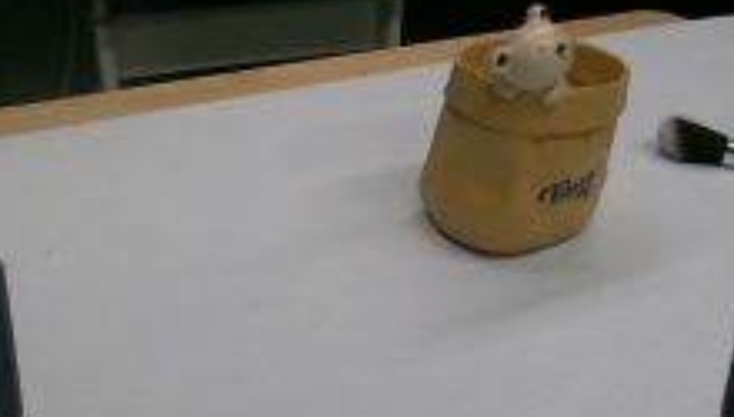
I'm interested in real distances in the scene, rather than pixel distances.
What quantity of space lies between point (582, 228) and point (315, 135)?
0.546 feet

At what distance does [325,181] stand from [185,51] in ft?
4.953

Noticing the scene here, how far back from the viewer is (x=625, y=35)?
24.42 inches

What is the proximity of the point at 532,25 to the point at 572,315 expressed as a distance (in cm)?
11.5

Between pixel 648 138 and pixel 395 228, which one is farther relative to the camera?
pixel 648 138

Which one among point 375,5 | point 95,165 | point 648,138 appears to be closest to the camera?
point 95,165

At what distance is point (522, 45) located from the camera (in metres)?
0.283

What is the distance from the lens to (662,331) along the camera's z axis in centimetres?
29.2

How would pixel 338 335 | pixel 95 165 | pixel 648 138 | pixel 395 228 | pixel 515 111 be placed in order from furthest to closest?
pixel 648 138
pixel 95 165
pixel 395 228
pixel 515 111
pixel 338 335

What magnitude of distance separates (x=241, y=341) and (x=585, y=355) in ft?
0.426

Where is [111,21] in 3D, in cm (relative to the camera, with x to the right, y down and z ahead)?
(-59.6, -43.4, 166.4)

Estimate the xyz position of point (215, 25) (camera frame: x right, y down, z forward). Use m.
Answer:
(-0.377, -0.451, 1.787)

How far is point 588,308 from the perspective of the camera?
303 mm

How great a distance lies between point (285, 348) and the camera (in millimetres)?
271

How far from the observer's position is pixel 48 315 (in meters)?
0.278

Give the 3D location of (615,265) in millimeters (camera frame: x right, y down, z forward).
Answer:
(109, 26, 331)

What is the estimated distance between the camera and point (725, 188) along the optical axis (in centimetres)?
39.9

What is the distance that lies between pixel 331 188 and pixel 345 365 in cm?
13.4

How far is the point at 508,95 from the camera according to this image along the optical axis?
11.67 inches

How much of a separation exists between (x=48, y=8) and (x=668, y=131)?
157.2 cm

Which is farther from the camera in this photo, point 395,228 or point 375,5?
point 375,5

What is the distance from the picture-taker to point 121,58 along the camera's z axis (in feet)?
5.646

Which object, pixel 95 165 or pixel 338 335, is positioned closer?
pixel 338 335
